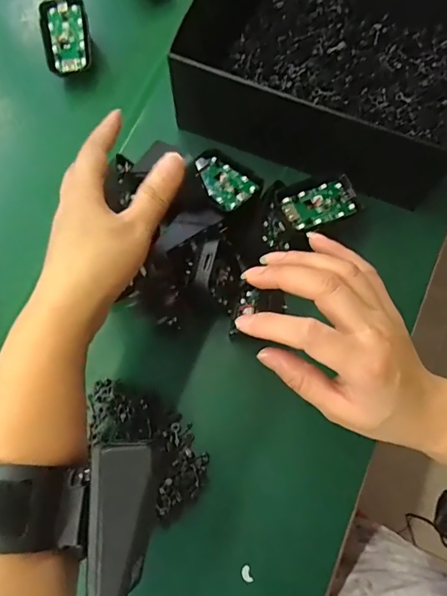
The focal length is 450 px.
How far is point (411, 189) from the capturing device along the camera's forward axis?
15.35 inches

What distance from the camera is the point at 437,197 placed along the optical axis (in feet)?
1.288

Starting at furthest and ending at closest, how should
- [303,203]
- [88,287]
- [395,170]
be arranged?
[395,170], [303,203], [88,287]

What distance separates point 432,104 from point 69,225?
0.346 m

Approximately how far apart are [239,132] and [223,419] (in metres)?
0.270

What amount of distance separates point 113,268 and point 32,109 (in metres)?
0.281

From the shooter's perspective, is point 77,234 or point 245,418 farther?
point 245,418

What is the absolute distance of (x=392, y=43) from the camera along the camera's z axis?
0.416 meters

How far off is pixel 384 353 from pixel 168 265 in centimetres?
18.0

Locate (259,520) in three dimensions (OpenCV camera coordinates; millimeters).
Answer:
(27, 170, 340)

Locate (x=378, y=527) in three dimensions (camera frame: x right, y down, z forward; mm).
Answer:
(159, 236, 456)

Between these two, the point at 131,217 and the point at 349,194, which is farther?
the point at 349,194

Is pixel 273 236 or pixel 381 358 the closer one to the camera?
pixel 381 358

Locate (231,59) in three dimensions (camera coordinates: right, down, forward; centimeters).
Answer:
(0.7, -21.7, 40.5)

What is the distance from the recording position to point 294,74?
1.282ft

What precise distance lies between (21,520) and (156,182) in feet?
0.608

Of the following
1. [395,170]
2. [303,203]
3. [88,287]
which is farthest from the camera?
[395,170]

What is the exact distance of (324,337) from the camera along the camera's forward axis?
24.5cm

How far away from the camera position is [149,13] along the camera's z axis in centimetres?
45.8

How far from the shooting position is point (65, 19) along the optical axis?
414 mm

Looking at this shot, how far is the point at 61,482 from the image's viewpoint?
8.43 inches

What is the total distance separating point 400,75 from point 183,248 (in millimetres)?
268

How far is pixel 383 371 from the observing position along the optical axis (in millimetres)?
247
